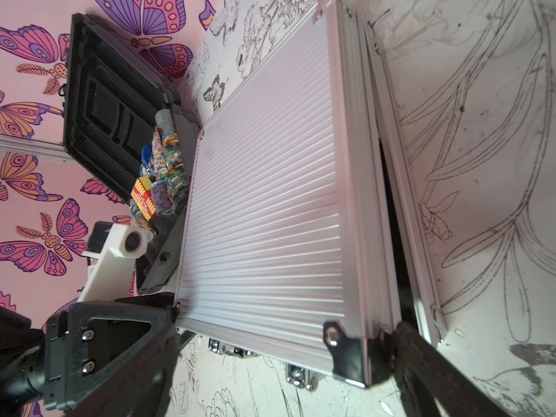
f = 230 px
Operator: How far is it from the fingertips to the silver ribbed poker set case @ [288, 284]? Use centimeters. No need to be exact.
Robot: 3
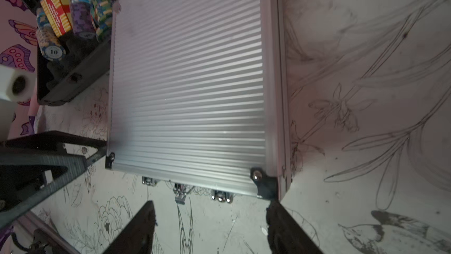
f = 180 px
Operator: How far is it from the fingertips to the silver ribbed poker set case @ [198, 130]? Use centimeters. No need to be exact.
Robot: 7
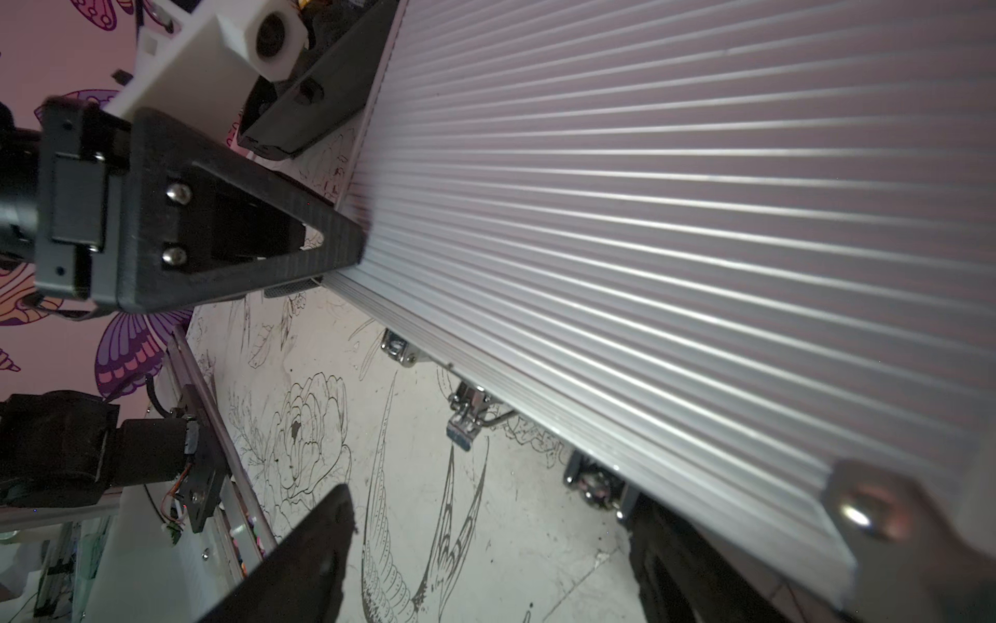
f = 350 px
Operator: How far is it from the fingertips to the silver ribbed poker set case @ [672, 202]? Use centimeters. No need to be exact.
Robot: 8
